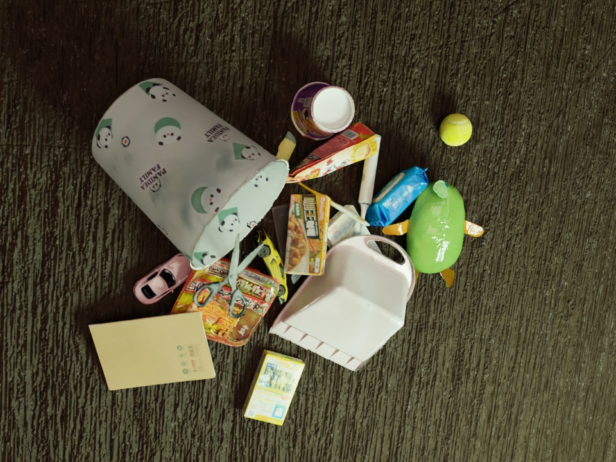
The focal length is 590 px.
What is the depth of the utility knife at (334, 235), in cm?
117.5
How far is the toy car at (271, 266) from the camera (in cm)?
114.6
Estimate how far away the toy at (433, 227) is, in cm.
121.3
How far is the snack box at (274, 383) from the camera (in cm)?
120.9
